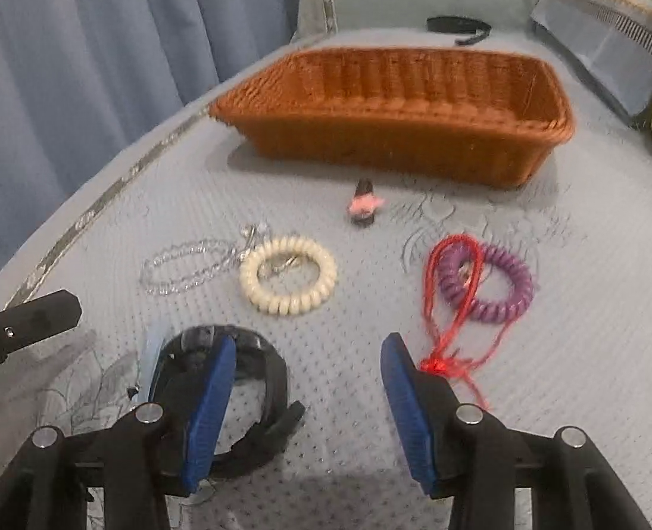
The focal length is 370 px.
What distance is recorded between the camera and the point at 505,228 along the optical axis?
0.219 metres

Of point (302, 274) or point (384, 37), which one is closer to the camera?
point (302, 274)

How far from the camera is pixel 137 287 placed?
0.777 ft

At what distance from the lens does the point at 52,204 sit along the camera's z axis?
47.1cm

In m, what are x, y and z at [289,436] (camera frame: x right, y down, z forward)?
(-0.015, 0.076, 0.150)

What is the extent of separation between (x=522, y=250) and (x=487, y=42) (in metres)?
0.709

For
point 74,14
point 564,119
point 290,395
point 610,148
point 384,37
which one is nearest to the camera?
point 290,395

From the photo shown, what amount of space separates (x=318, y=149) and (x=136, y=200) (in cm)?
19.4

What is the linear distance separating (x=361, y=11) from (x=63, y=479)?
4.023 ft

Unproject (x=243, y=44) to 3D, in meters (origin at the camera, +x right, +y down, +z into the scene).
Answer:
(-0.214, -0.583, 0.826)

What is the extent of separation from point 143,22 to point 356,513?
2.642 ft

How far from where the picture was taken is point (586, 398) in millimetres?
132

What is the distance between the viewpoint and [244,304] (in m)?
0.210

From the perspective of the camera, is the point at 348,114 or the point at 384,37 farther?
the point at 384,37

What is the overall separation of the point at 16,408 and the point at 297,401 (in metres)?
0.207

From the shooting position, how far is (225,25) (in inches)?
29.99

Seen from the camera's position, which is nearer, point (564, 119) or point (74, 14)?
point (564, 119)

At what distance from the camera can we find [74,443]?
60 mm

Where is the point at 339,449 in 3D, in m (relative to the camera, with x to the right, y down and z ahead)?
(0.006, 0.079, 0.143)

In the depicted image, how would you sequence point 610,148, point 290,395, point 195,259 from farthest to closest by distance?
point 610,148, point 195,259, point 290,395

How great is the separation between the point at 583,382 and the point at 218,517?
0.178 metres

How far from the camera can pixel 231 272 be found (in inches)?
9.10

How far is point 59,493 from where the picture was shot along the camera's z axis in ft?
0.154
